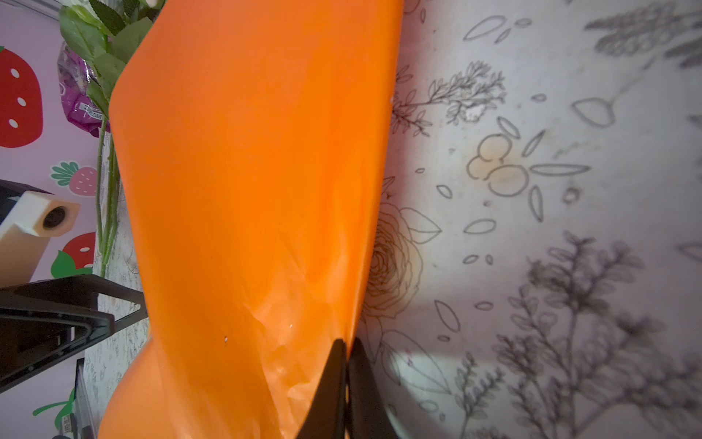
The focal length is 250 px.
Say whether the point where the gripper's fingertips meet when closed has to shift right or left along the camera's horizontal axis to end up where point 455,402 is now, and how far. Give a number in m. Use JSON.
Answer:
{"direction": "right", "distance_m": 0.034}

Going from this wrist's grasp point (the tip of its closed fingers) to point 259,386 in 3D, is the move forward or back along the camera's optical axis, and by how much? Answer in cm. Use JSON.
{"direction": "forward", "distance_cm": 2.7}

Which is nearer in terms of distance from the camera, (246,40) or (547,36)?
(547,36)

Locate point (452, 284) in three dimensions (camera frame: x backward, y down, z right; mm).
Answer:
(-77, 21, 33)

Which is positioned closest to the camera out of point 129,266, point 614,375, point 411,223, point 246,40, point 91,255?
point 614,375

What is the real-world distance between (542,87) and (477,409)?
0.282 feet

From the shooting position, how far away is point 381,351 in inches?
3.59

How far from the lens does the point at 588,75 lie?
0.06 m

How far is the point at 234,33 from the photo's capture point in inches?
5.04

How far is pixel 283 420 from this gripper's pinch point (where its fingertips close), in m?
0.05

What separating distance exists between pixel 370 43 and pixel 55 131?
0.79m

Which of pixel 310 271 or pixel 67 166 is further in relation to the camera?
pixel 67 166

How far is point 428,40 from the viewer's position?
0.09 meters

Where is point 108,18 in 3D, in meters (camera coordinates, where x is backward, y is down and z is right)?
(-0.293, -0.218, -0.285)

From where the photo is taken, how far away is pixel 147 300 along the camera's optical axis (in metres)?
0.17

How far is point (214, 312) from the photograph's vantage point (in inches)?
5.39

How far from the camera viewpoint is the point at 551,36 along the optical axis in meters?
0.07

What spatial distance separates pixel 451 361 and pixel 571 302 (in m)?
0.04

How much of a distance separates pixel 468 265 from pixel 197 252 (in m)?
0.14

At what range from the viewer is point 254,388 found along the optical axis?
12.3cm

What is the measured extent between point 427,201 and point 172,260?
0.16 metres

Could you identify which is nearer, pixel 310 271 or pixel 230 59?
pixel 310 271

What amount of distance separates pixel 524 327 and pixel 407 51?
0.300 ft

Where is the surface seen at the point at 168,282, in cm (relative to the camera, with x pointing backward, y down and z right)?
(-15.8, 4.1, -11.5)

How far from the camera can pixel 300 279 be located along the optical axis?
0.11 m

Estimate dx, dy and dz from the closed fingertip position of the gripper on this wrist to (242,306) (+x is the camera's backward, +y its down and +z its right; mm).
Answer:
(-31, -6, -52)

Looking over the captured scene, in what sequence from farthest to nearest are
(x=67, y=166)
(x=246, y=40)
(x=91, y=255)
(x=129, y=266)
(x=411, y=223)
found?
(x=91, y=255) → (x=67, y=166) → (x=129, y=266) → (x=246, y=40) → (x=411, y=223)
